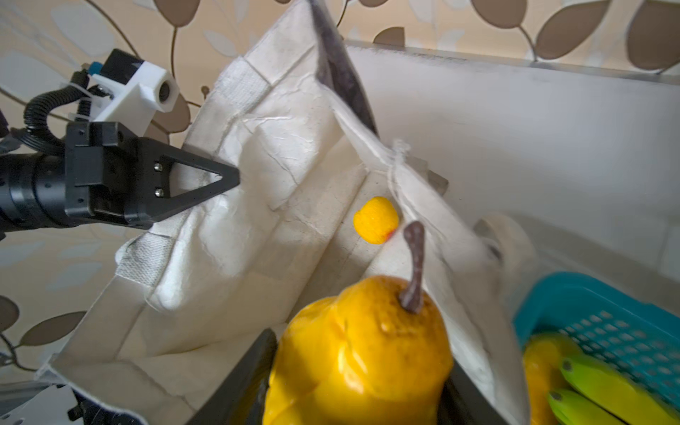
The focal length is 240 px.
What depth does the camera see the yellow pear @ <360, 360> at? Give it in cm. 6.1 centimetres.
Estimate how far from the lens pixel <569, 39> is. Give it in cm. 39.4 centimetres.
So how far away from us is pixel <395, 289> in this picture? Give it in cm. 7.1 centimetres.
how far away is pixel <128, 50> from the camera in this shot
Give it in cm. 41.1 centimetres.
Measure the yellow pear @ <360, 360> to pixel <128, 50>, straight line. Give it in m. 0.594 metres.
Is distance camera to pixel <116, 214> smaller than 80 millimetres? Nope.
